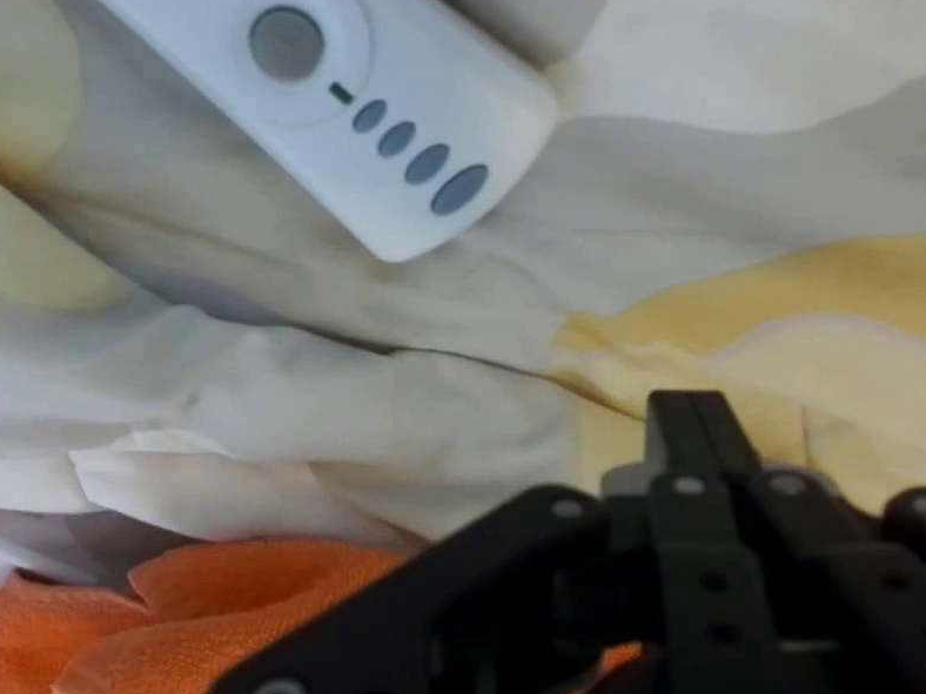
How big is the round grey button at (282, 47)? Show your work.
True size ≈ 1.5 cm
Edge pixels: (265, 73), (306, 13)
Apparent size = √((306 − 265)² + (73 − 13)²) = 73 px
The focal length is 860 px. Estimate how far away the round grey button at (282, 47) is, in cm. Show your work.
Depth = focal length × true size / apparent size = 860 × 1.5 / 73 = 17.7 cm
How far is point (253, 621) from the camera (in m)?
0.25
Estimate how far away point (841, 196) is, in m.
0.23
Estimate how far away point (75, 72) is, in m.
0.19
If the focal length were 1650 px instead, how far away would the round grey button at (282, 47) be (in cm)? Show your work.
Depth = focal length × true size / apparent size = 1650 × 1.5 / 73 = 33.9 cm
